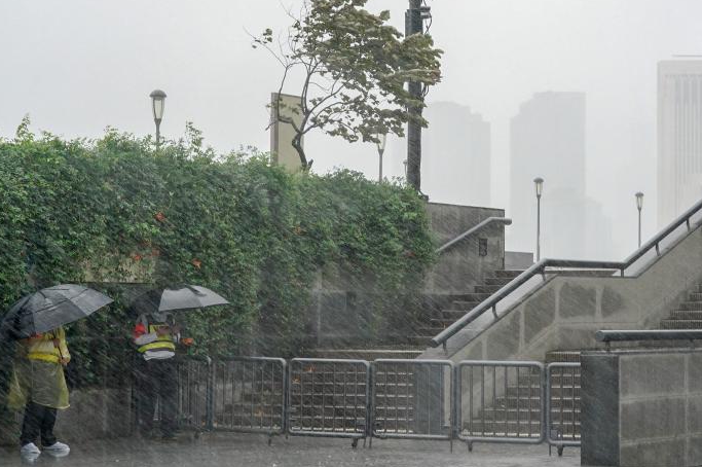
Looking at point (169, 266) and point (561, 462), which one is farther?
point (169, 266)

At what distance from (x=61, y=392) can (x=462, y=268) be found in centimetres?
1073

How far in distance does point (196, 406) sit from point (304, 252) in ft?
13.7

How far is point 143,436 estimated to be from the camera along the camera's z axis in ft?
57.9

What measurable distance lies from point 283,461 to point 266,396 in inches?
102

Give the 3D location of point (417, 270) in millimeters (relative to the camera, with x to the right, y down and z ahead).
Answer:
(1184, 646, 23578)

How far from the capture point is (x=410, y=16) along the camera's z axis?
26.2 m

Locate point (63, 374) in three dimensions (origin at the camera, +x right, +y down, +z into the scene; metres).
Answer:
(-3.34, 1.64, 15.71)

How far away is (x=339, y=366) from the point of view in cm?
1816

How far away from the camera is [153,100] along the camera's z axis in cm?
3350

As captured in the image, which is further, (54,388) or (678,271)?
(678,271)

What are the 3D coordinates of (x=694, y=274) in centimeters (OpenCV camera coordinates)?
(591, 70, 2271)

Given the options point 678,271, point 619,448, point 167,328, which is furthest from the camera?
point 678,271

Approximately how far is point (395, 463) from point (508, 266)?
61.0ft

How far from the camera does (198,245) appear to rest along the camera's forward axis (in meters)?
18.8

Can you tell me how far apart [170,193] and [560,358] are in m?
6.32

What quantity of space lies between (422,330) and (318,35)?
31.1ft

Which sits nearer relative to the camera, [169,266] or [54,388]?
[54,388]

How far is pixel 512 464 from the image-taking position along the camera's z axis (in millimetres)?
14196

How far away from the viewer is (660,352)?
1450 centimetres

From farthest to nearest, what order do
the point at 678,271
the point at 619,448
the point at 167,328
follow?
the point at 678,271 → the point at 167,328 → the point at 619,448

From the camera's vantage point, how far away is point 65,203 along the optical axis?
55.7ft

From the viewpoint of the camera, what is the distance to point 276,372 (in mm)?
17396
